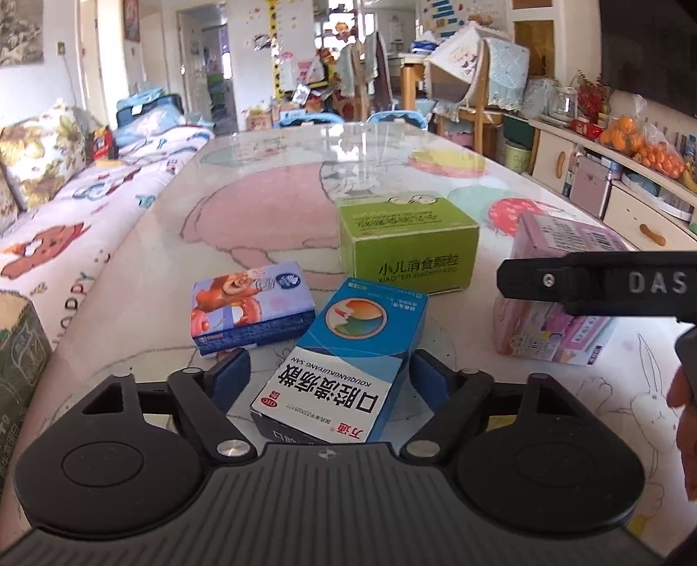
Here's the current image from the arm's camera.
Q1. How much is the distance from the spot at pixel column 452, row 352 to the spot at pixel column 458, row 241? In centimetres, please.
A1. 7.4 centimetres

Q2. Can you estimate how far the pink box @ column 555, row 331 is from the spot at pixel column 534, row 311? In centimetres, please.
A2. 2.3 centimetres

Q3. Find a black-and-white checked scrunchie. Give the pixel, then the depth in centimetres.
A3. no black-and-white checked scrunchie visible

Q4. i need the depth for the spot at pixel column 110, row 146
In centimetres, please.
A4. 111.4 centimetres

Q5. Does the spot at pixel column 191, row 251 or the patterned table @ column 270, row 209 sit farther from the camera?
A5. the patterned table @ column 270, row 209

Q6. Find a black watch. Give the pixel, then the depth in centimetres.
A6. not in view

